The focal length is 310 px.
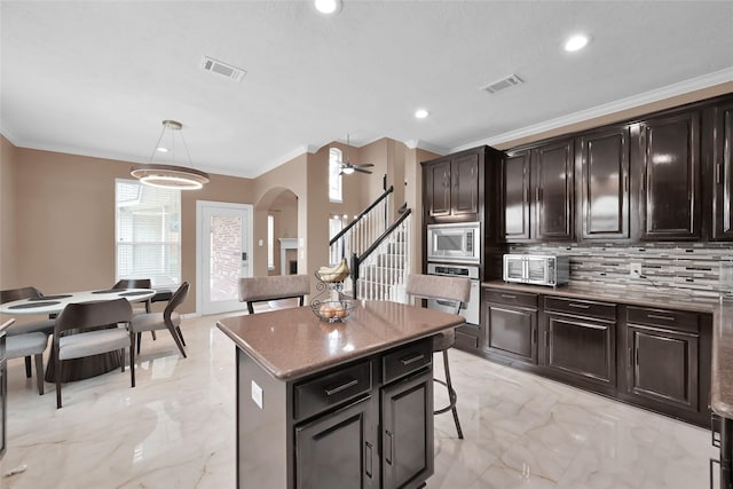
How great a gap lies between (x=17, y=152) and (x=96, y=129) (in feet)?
4.63

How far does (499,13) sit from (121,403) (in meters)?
4.09

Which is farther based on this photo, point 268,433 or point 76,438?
point 76,438

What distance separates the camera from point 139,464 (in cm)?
196

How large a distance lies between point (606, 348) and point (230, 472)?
3.08 metres

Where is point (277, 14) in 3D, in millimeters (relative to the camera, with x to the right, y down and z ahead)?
(-545, -1412, 1925)

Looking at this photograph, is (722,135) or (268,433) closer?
(268,433)

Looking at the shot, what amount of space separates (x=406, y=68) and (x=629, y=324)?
280 cm

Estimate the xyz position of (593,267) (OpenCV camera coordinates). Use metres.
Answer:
(2.45, 0.25, 3.39)

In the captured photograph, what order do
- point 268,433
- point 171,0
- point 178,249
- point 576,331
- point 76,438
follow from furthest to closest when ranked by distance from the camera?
point 178,249 > point 576,331 > point 76,438 > point 171,0 > point 268,433

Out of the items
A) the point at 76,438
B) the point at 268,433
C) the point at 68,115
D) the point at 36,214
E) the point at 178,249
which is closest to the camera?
the point at 268,433

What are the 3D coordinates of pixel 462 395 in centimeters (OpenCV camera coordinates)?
(86, 136, 282)

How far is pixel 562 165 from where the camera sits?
3277mm

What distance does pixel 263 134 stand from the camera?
13.4 ft

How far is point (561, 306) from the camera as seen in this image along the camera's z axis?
3.00m

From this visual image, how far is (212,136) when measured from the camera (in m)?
4.18

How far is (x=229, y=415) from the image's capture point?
2529mm

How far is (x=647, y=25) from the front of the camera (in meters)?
2.01

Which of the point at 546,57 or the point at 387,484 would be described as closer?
the point at 387,484

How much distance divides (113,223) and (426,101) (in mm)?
5070

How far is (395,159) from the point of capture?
7250 millimetres

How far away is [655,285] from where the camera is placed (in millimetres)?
2994

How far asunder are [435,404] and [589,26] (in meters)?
2.93
